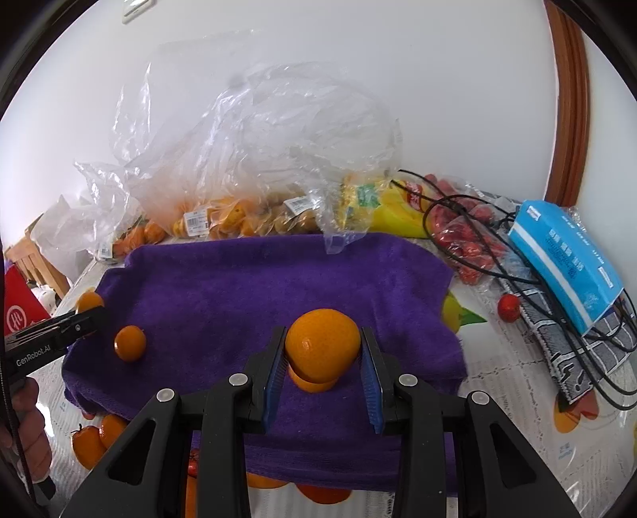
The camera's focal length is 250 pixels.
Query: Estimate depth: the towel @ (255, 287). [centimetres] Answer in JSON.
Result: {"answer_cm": 24.5}
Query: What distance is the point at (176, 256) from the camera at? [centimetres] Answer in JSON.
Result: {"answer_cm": 26.3}
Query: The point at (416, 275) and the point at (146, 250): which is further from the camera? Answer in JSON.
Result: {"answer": "point at (146, 250)"}
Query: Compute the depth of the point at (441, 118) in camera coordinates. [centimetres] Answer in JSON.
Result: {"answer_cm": 30.0}
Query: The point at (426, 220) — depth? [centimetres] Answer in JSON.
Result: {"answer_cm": 25.2}
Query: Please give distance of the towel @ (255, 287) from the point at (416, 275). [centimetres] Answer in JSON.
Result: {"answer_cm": 15.7}
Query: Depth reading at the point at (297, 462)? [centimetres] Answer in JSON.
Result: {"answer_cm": 9.6}
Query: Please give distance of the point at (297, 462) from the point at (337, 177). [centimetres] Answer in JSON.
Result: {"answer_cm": 23.6}
